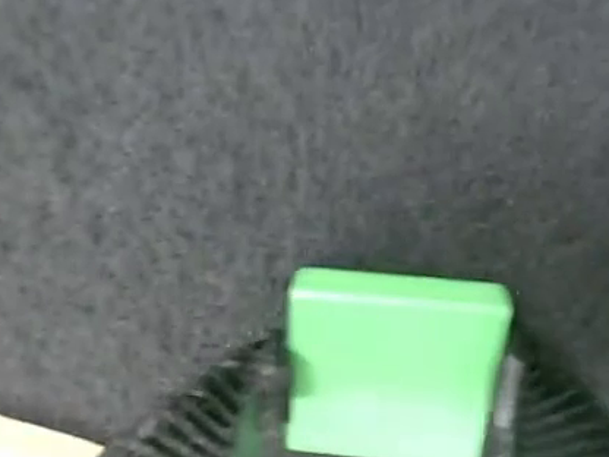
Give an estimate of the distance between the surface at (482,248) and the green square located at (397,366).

About 2.5 cm.

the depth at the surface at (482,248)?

About 11.3 cm.

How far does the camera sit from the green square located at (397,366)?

About 11.1 cm.

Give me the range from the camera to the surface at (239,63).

About 10.4 cm.

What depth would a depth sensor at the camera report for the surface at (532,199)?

About 10.9 cm.

